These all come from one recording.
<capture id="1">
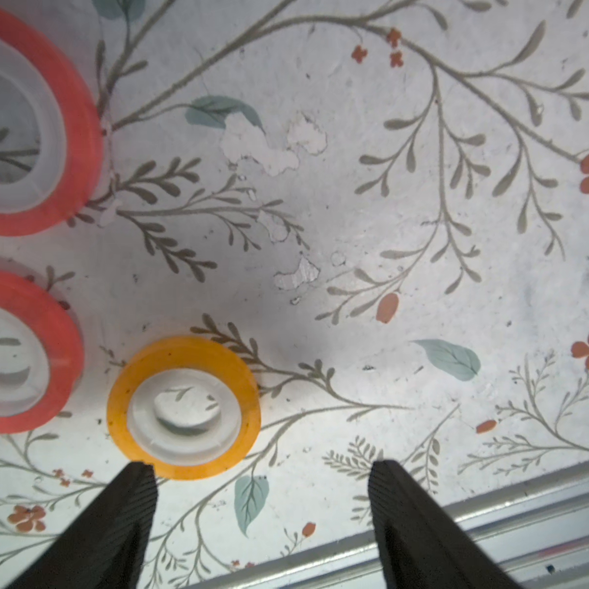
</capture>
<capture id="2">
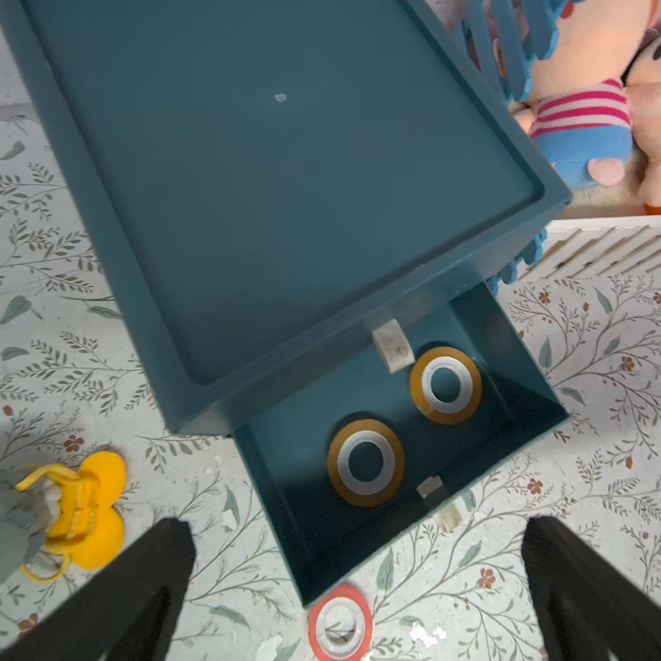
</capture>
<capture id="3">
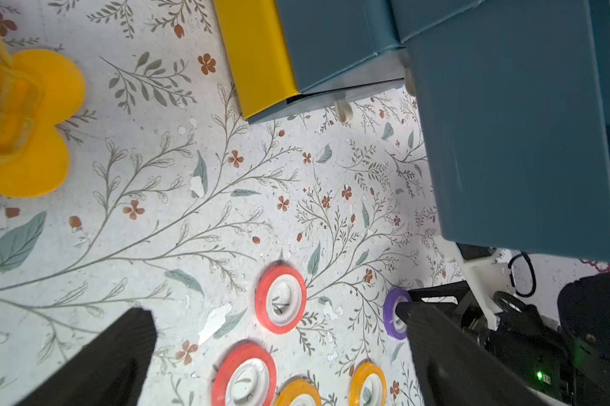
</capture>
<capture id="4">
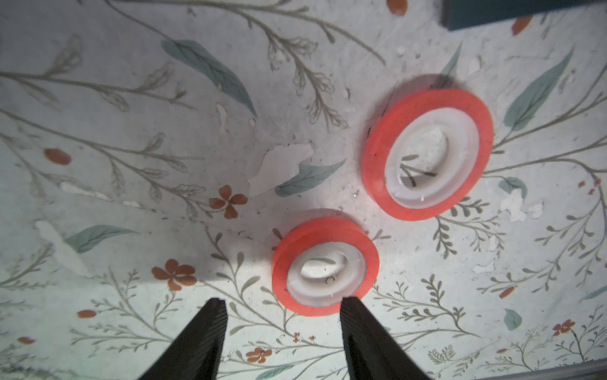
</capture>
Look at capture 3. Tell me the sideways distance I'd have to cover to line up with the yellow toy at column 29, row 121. 144mm to the left.
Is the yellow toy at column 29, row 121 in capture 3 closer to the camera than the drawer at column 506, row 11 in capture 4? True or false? False.
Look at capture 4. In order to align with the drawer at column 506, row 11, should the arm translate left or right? Right.
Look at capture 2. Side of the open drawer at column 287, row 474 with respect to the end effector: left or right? Left.
